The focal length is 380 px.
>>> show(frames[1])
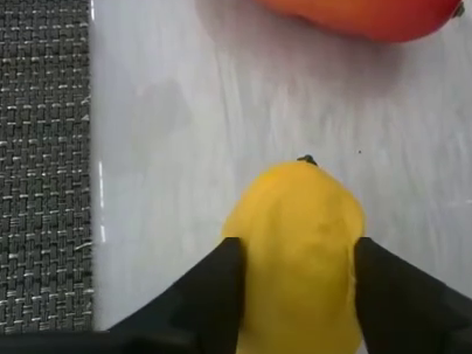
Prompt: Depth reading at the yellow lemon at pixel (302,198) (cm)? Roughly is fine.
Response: approximately 10 cm

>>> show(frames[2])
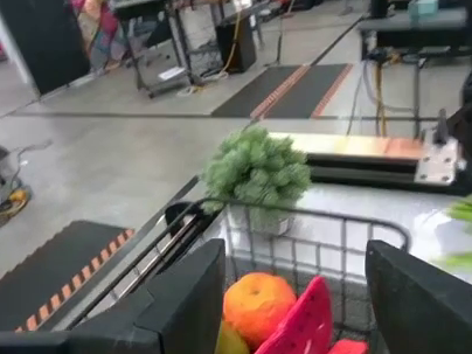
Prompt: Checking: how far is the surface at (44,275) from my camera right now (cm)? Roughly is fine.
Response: approximately 191 cm

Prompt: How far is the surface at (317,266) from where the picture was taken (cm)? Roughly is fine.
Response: approximately 45 cm

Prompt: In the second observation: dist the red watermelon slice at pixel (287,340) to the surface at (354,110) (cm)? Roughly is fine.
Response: approximately 271 cm

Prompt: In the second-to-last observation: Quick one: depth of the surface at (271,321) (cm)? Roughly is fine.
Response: approximately 9 cm

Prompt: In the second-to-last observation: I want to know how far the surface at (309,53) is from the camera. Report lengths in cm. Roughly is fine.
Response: approximately 16 cm

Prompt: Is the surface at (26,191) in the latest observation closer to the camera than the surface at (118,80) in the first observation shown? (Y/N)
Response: N

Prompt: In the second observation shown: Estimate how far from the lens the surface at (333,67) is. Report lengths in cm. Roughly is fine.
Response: approximately 372 cm

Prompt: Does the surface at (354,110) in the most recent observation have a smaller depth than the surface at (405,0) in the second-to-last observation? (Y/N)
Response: N

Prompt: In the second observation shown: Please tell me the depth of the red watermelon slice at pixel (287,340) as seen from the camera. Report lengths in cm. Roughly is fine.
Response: approximately 31 cm

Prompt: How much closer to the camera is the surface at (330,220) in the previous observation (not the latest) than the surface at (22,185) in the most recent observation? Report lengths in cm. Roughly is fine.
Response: 271 cm

